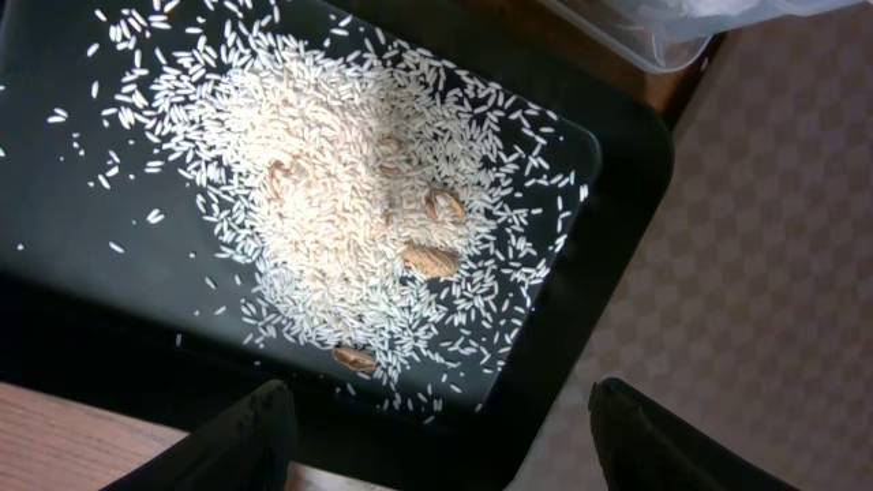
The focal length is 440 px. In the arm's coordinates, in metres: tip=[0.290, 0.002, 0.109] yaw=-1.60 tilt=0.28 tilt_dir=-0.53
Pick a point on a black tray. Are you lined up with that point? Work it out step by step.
Black tray: at (96, 362)
Spot straight below the gripper: (404, 267)
Offset right in the image ≈ -0.128 m
Offset up in the image ≈ -0.033 m
Image right, in the arm's axes = (cos(yaw), sin(yaw)) = (cos(-1.60), sin(-1.60)) = (-0.029, -1.000)
Image up, in the arm's axes = (-sin(yaw), cos(yaw)) = (1.000, -0.029)
Move = offset right × image right + offset up × image up = -0.128 × (-0.029, -1.000) + (-0.033) × (1.000, -0.029) = (-0.029, 0.129) m
New position = tip + move = (0.290, 0.002) + (-0.029, 0.129) = (0.261, 0.131) m
Length of the move = √((-0.029)² + 0.129²) = 0.132 m
Lined up (within 0.02 m)? 0.132 ≥ 0.02, so no
